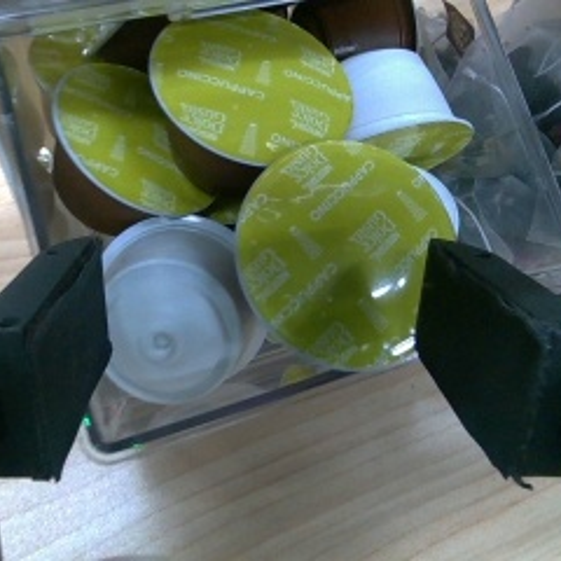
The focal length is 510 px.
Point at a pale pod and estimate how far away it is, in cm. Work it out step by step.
Pixel: (174, 312)
Endpoints: (179, 219), (189, 403)
Span in the image = √((189 − 179)² + (403 − 219)²) = 184 px
Physical span ≈ 4.7 cm
Depth = focal length × physical span / span in the image = 510 × 4.7 / 184 = 13.0 cm
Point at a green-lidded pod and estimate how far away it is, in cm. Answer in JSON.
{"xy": [344, 255], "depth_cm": 11.2}
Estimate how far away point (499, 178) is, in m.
0.16
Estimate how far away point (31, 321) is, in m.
0.07
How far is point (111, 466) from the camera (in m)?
0.17
